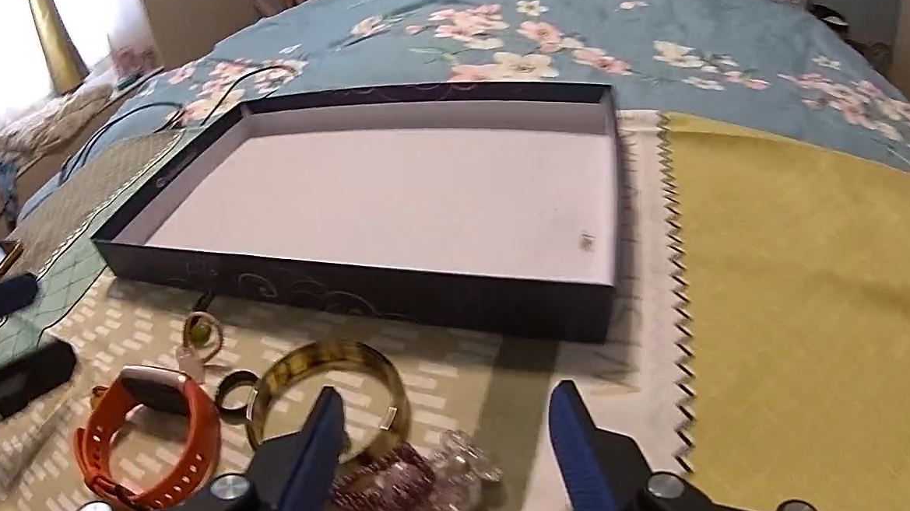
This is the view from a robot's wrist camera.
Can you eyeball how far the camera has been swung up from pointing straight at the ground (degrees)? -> 49°
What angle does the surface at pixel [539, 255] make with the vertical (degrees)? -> 89°
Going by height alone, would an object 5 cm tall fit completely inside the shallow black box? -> nope
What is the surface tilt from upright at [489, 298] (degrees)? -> 2°
